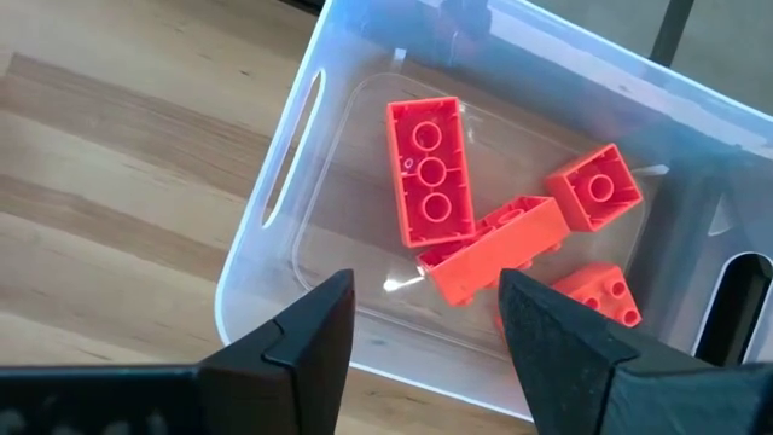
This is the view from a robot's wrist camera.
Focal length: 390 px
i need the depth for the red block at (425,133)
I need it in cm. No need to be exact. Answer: 18cm
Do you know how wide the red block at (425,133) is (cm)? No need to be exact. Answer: 3cm
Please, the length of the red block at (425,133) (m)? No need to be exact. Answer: 0.06m
